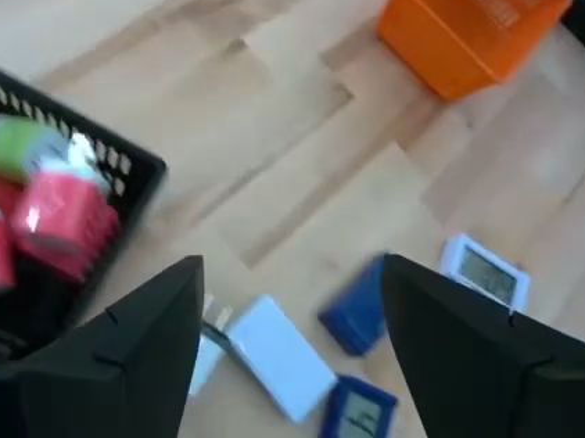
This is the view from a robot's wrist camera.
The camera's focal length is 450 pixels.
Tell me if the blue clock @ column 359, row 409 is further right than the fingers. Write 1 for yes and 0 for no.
1
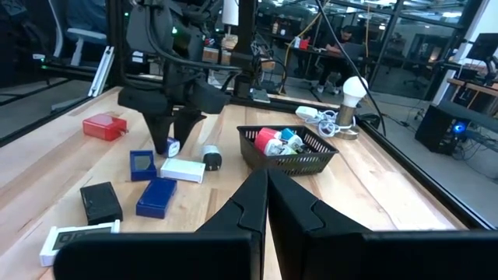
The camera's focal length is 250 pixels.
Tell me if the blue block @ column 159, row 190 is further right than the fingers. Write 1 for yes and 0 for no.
0
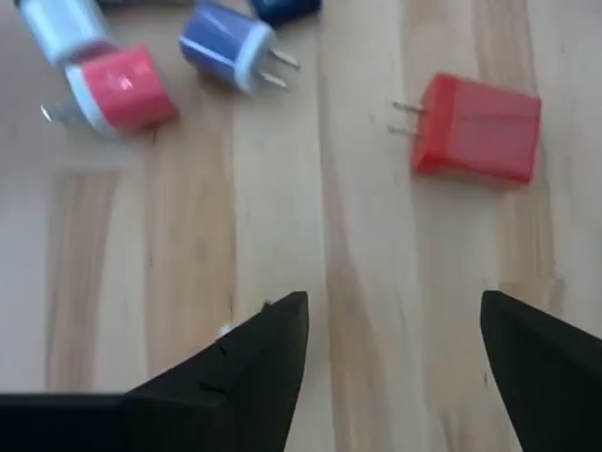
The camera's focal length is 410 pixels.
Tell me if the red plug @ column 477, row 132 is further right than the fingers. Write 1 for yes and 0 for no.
1
